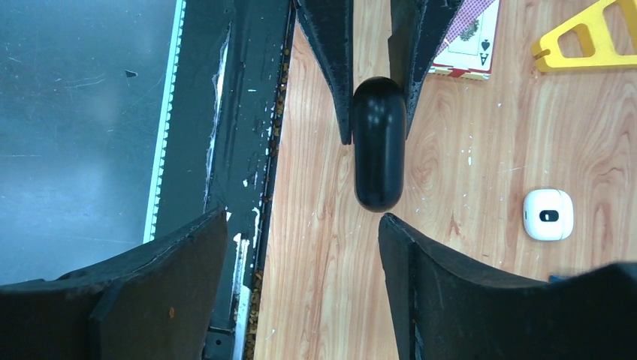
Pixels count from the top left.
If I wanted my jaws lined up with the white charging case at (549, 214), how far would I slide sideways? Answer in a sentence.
Measured left/right from the fingertips, the white charging case sits 24.5 cm right.
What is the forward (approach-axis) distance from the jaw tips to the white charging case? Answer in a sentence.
The fingertips would draw even with the white charging case after a forward move of 10.0 cm.
